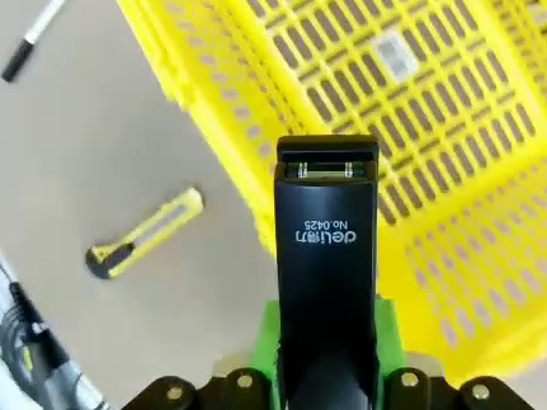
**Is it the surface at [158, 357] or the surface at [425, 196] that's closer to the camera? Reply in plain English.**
For the surface at [158, 357] versus the surface at [425, 196], closer to the camera is the surface at [425, 196].

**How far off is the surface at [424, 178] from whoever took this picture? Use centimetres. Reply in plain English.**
The surface at [424, 178] appears at a camera distance of 38.5 centimetres.

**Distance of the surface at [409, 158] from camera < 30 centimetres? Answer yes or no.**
no

